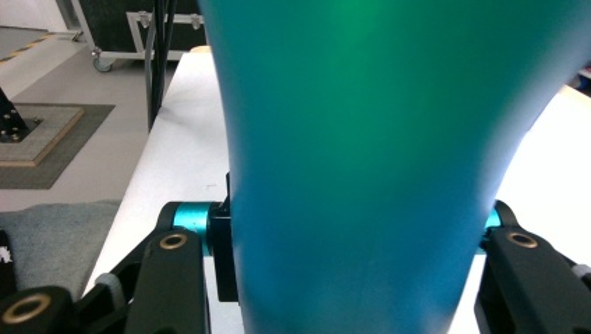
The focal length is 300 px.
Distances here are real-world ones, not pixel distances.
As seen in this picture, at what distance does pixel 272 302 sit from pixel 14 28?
3276 millimetres

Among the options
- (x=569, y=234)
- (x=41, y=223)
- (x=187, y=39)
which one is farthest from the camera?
(x=187, y=39)

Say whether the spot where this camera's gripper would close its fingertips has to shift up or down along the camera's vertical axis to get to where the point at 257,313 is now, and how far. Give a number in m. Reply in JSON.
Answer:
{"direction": "down", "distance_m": 0.030}

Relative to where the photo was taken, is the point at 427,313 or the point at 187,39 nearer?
the point at 427,313

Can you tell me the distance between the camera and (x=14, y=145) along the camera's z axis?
4.124ft

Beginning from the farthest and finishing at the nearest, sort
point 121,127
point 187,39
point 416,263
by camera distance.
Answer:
point 187,39 > point 121,127 > point 416,263

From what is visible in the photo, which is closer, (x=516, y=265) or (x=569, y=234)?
(x=516, y=265)

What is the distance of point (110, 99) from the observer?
162.9 centimetres

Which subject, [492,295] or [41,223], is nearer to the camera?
[492,295]

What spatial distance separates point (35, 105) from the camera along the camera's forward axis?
1504 millimetres

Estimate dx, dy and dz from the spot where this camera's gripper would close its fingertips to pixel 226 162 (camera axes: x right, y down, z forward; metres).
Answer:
(-0.067, -0.010, 0.144)

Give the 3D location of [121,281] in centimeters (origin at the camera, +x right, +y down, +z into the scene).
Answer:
(-4.0, 2.7, 7.0)

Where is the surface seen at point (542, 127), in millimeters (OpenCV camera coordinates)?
(277, -44, 336)

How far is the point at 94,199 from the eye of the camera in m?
1.095

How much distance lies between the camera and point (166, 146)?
267 mm

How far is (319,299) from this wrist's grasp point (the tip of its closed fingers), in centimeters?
5.4

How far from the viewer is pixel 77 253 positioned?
12.18 inches

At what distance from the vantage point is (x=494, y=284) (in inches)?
2.81

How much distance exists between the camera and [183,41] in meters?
1.725

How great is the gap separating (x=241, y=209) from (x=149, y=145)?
0.781ft

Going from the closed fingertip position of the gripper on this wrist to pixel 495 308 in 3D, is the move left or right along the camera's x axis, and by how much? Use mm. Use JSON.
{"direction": "right", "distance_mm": 39}

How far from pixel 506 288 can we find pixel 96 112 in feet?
5.989

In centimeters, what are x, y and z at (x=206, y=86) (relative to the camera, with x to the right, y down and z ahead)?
(-10.5, -9.5, 36.1)

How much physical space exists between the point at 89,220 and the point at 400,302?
37.4 cm

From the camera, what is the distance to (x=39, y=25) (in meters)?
2.248

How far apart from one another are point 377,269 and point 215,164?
213 mm

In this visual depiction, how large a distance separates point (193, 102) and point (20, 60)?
2372mm
